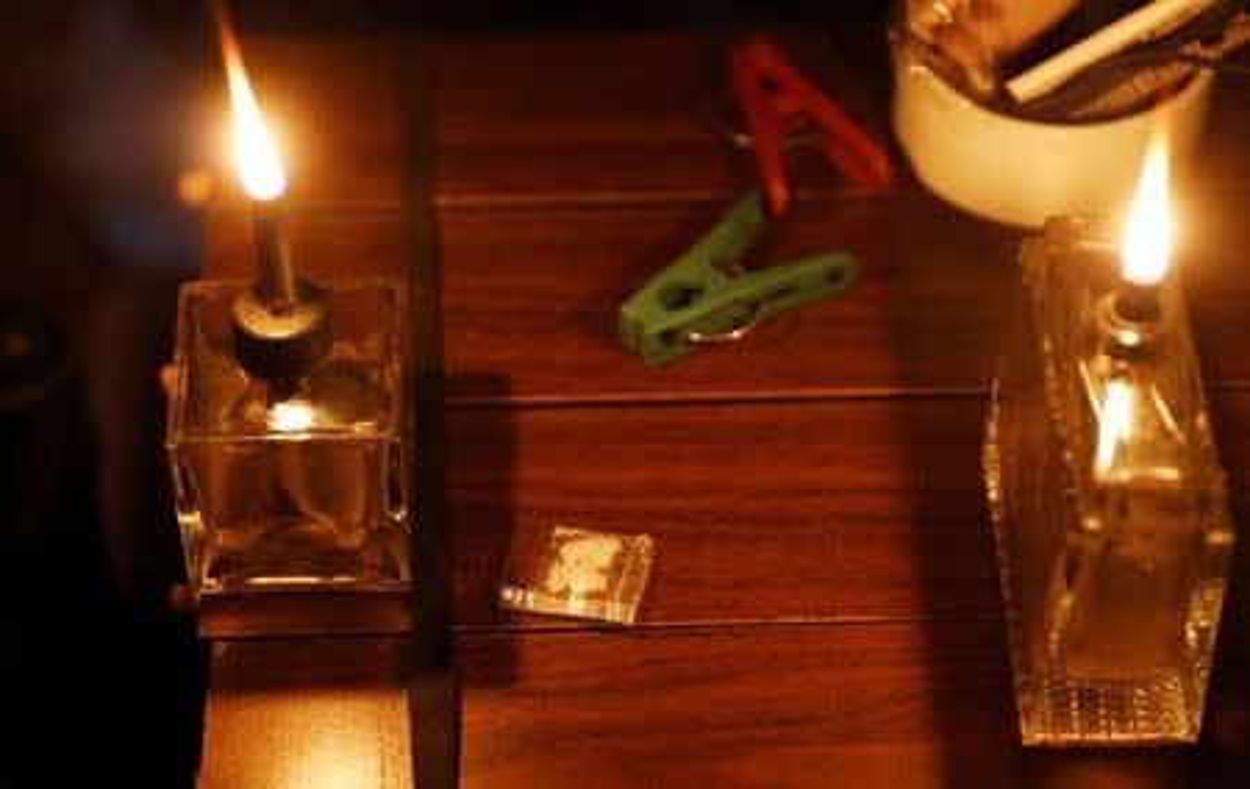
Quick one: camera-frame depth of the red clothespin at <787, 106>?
99.3 centimeters
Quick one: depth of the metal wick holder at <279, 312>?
83.5 centimeters
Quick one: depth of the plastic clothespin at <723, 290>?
92.7 centimeters
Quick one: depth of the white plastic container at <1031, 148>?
93.6 centimeters
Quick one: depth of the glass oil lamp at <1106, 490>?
80.7 centimeters
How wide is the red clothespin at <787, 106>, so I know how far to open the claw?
3.0 centimeters
